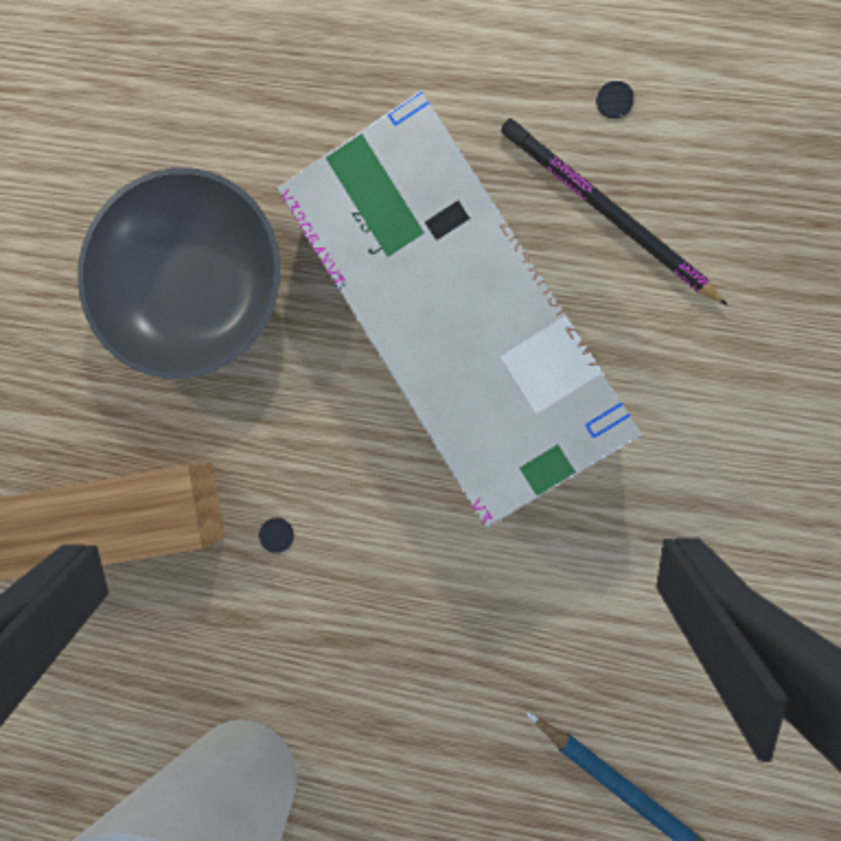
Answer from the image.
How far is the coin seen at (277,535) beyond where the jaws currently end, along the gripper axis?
Roughly 169 millimeters.
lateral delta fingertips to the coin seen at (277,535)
Left by 70 millimeters.
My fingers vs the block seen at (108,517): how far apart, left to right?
Left by 149 millimeters.
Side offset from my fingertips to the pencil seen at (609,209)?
Right by 99 millimeters.
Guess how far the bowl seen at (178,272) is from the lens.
Roughly 308 millimeters.
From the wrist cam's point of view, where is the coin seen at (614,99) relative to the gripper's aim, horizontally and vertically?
Right by 103 millimeters and up by 113 millimeters.
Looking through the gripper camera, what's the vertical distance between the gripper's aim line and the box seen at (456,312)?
Up by 19 millimeters.
